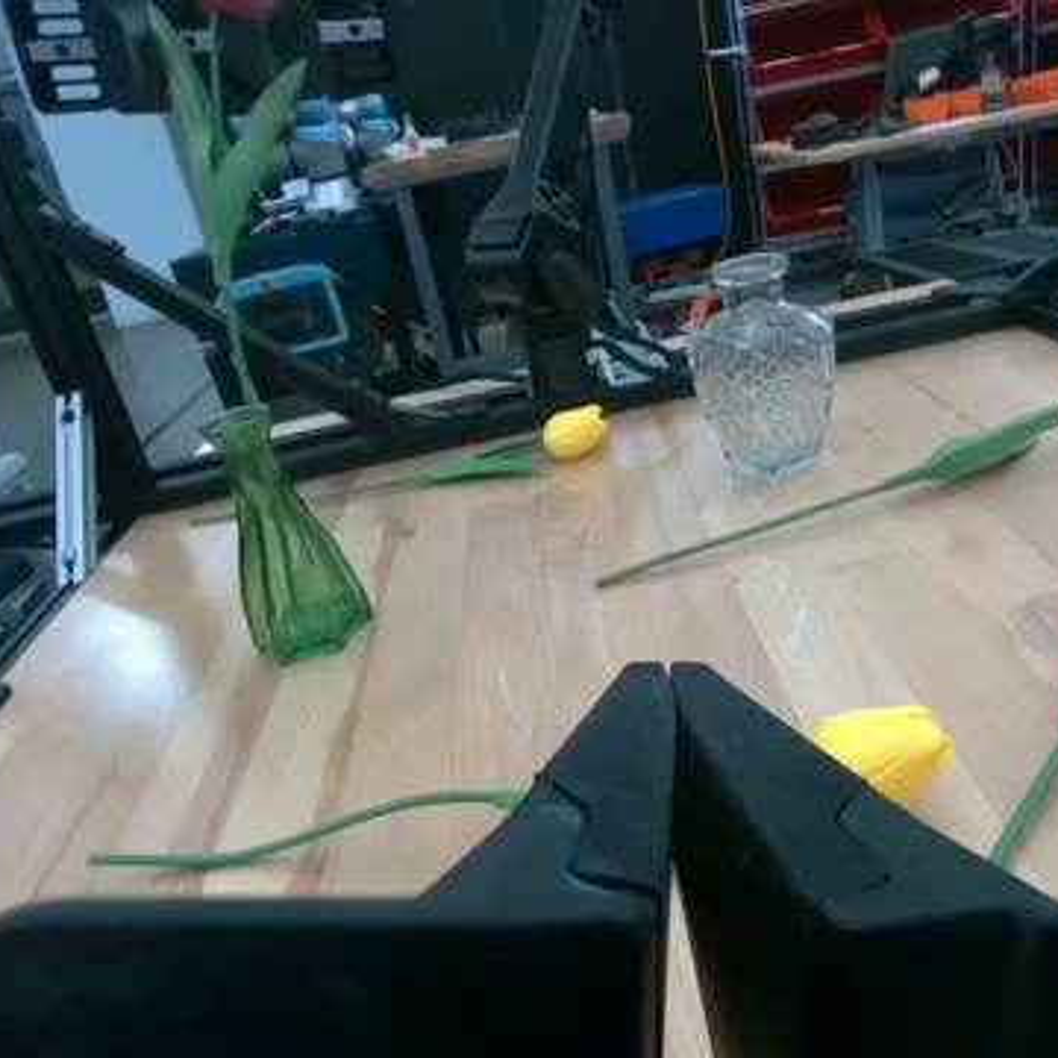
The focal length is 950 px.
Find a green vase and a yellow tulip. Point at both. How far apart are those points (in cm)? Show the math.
Green vase: at (301, 589), depth ~ 49.5 cm
Yellow tulip: at (889, 745), depth ~ 30.3 cm
Gap across the image ~ 24.8 cm
Depth gap = 49.5 - 30.3 = 19.2 cm
Total distance = sqrt(gap across the image**2 + depth gap**2) = sqrt(24.8**2 + 19.2**2) = 31.4 cm
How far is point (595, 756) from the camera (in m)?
0.078
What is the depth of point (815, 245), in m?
4.315
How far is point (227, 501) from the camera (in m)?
0.759
